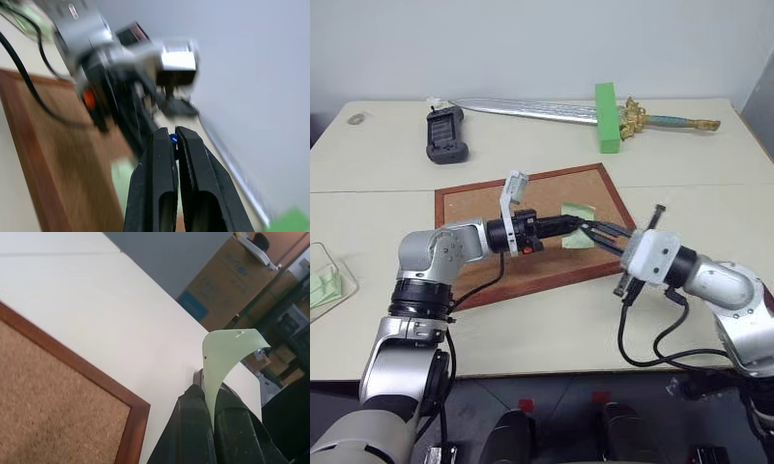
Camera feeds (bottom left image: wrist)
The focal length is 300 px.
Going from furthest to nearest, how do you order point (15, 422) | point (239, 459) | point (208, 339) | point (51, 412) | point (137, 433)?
point (137, 433), point (51, 412), point (15, 422), point (208, 339), point (239, 459)

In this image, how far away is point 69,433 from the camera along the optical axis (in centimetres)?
19.4

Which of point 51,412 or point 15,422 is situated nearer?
point 15,422

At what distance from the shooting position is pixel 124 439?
221 millimetres

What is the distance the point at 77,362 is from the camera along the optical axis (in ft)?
0.81

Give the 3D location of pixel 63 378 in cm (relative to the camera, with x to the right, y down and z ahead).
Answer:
(-6.8, 2.4, 22.8)

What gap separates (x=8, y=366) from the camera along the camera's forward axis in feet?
0.66

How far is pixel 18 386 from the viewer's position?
19.6 centimetres

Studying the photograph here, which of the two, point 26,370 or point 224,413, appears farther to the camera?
point 26,370

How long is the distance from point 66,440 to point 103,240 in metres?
0.48

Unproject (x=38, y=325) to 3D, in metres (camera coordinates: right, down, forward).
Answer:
(-0.102, -0.019, 0.271)

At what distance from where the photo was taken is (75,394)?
0.22m

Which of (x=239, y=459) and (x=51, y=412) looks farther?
(x=51, y=412)

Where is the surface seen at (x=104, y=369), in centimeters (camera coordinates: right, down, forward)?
(-4.8, 2.1, 28.9)

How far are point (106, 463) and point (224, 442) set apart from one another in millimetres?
152

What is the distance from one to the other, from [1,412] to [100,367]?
12.1 centimetres

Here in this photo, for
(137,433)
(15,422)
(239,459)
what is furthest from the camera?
(137,433)

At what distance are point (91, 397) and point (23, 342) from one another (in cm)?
6.5

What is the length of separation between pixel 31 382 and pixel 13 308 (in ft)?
0.29

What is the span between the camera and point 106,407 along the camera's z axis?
235mm

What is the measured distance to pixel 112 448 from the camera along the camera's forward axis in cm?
20.8

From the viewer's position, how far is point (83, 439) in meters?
0.20

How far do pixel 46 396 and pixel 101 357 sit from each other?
102 mm
